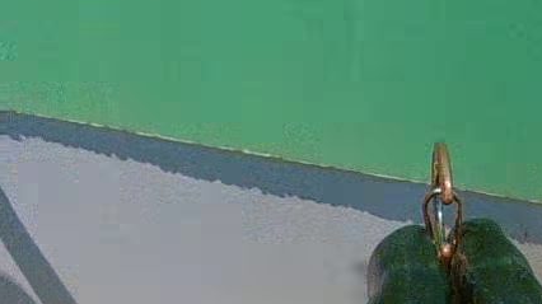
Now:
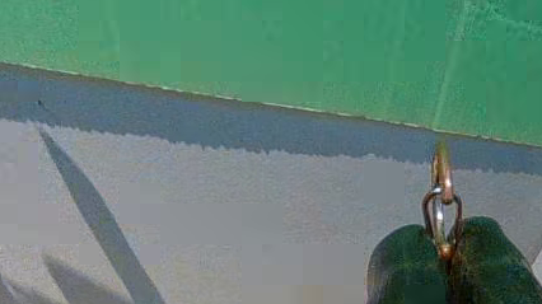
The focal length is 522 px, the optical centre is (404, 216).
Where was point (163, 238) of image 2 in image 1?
out of view
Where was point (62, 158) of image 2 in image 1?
hidden
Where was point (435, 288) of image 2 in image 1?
on the gripper
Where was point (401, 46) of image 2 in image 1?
out of view
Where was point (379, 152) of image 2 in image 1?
out of view
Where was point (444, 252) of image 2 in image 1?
on the gripper
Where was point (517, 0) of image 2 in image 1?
out of view
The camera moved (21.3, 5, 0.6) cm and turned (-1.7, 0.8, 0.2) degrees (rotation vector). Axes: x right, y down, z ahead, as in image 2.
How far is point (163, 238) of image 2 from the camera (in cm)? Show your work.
In image 1: out of view, so can't triangulate
Depth by eye ≈ 28.2 cm
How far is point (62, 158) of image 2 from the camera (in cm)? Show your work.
In image 1: hidden, so can't triangulate
Depth by eye ≈ 24.2 cm
